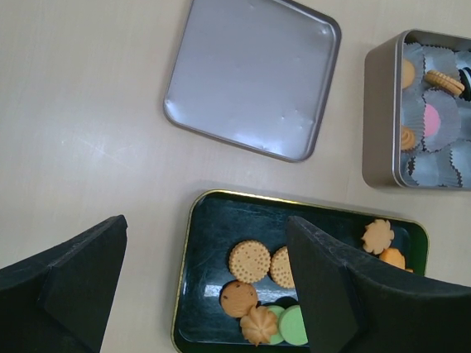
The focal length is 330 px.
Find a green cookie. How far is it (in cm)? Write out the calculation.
Location: (292, 329)
Edges: (287, 309), (295, 345)
Size in pixels = sqrt((295 - 287)^2 + (345 - 309)^2) = 37 px
Actual size: about 4.2 cm
Distance = focal length * actual size / size in pixels = 330 * 4.2 / 37 = 37.5 cm
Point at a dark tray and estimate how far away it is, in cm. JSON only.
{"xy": [226, 217], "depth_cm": 36.7}
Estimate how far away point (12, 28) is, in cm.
31.6
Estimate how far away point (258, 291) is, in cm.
37.4
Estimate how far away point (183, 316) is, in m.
0.355
